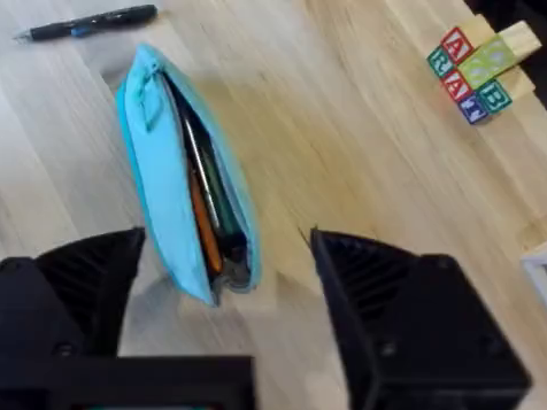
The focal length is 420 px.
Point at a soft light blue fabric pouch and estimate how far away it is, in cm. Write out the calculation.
Location: (145, 105)
Edges: (151, 48), (220, 287)
Size in pixels = sqrt((220 - 151)**2 + (287 - 48)**2) = 249 px
Real size ~ 20.6 cm
Depth = focal length * real size / size in pixels = 420 * 20.6 / 249 = 34.7 cm
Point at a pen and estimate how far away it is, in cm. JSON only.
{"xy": [132, 16], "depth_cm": 43.6}
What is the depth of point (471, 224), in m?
0.430
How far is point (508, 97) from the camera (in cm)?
39.8
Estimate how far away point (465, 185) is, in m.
0.439
